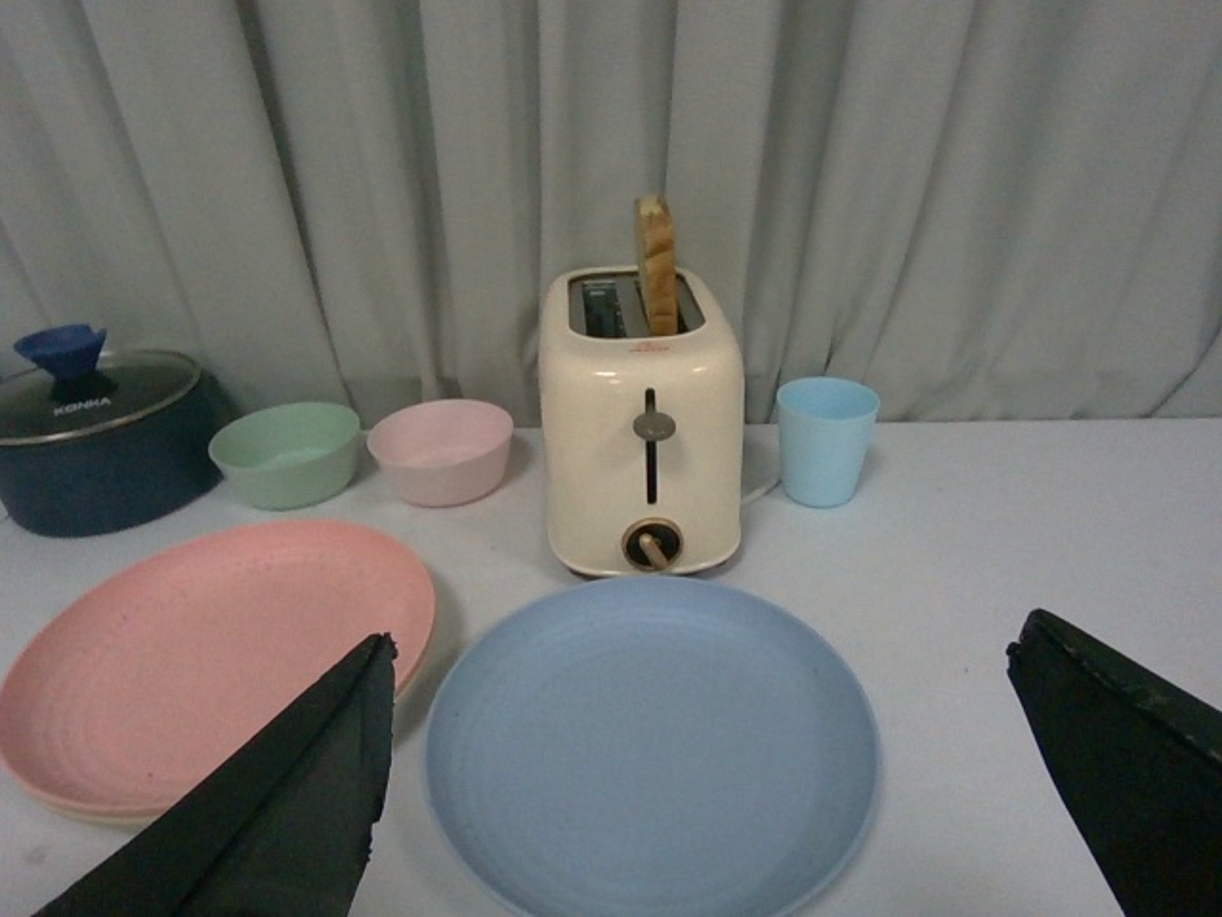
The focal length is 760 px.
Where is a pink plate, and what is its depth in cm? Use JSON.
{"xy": [155, 677], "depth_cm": 45.1}
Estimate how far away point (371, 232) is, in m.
0.612
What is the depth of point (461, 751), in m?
0.389
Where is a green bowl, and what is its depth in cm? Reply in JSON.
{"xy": [302, 467], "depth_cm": 59.0}
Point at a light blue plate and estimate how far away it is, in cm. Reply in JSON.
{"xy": [652, 746], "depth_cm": 39.9}
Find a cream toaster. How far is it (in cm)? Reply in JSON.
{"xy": [642, 409], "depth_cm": 44.7}
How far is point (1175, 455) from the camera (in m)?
0.650
